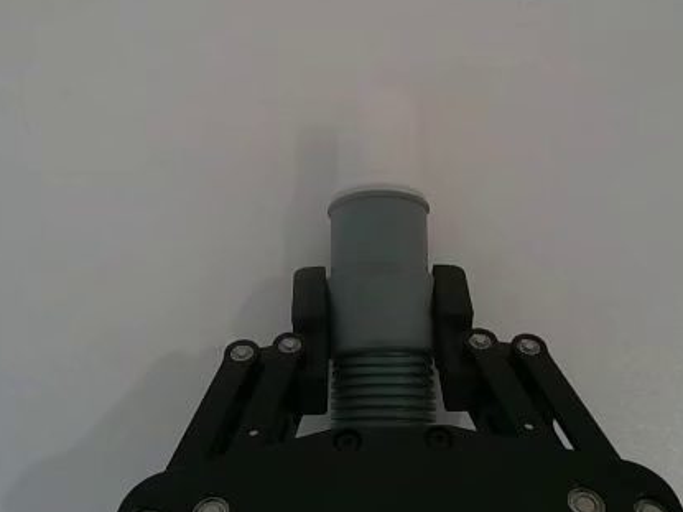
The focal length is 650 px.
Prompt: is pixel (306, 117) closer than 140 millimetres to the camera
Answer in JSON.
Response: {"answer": false}

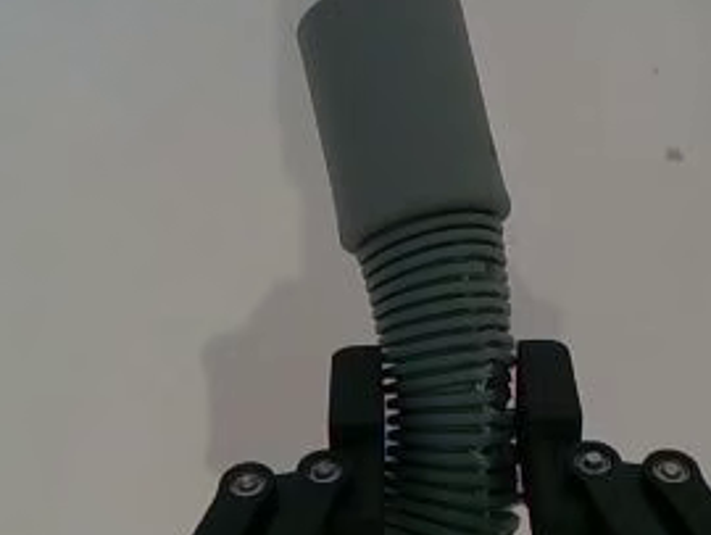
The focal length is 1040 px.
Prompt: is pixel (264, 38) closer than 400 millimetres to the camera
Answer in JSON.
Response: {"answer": true}

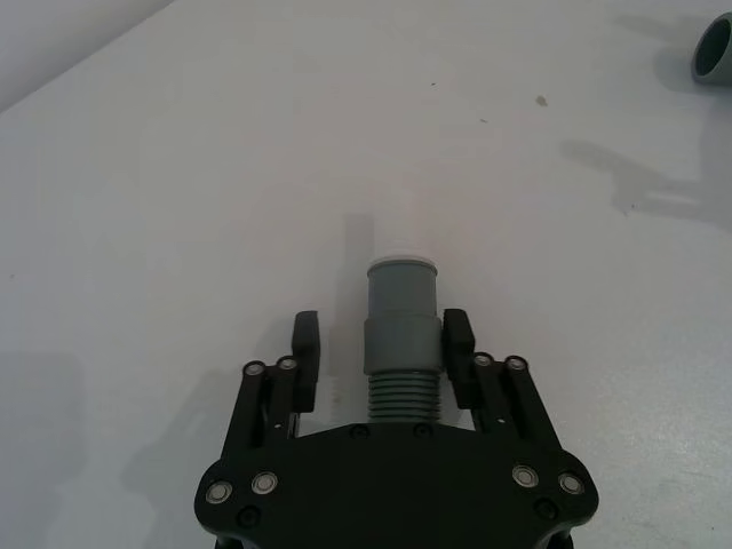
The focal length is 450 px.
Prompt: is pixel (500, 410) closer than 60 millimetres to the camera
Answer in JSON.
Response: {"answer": false}

